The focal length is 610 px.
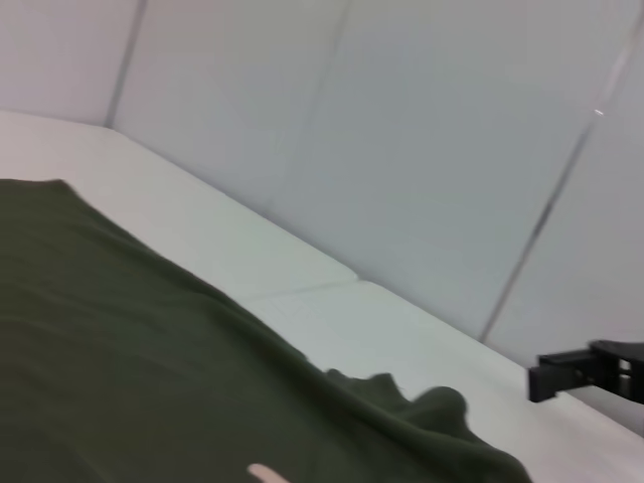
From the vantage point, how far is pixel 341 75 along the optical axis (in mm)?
929

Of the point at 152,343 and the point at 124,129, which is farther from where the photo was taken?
the point at 124,129

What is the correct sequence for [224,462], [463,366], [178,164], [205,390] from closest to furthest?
1. [224,462]
2. [205,390]
3. [463,366]
4. [178,164]

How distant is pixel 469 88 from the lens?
32.90 inches

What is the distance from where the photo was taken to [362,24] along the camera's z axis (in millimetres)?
909

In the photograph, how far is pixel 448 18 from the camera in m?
0.847

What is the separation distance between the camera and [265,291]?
69.1 centimetres

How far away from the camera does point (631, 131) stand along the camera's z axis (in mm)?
738

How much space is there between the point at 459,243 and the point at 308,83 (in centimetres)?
34.4

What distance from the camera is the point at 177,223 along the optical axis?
0.796 m

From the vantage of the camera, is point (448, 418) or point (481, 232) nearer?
point (448, 418)

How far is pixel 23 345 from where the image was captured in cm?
41.3

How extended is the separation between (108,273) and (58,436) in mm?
245

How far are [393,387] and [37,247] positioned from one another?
1.148 ft

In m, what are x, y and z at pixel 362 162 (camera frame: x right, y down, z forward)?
(0.070, -0.125, 0.919)

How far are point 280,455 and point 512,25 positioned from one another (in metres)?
0.646

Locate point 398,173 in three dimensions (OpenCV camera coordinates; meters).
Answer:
(0.121, -0.105, 0.891)
